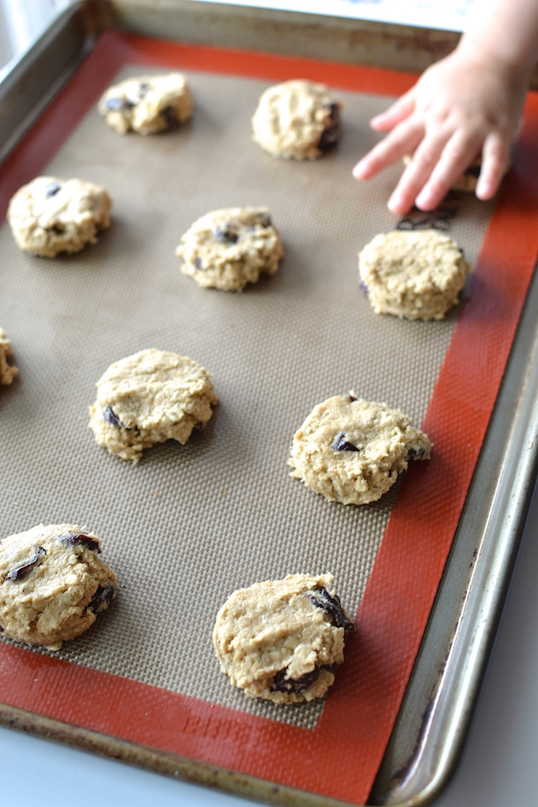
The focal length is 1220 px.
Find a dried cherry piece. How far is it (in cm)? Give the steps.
Position in the image: (331, 608)
Opposite edges: (313, 589), (353, 630)
Size in the image = sqrt((353 - 313)**2 + (630 - 589)**2) = 57 px
Actual size ~ 2.3 cm
Distance from the camera = focal length * actual size / size in the image = 1220 * 2.3 / 57 = 49.2 cm
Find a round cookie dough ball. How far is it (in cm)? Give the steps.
Position in the image: (354, 449)
Opposite edges: (288, 460), (428, 440)
Size in the image = sqrt((428 - 288)**2 + (460 - 440)**2) = 141 px
Actual size ~ 6.2 cm
Distance from the camera = focal length * actual size / size in the image = 1220 * 6.2 / 141 = 53.6 cm
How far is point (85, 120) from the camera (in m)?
0.69
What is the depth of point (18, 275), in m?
0.62
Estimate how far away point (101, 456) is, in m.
0.55
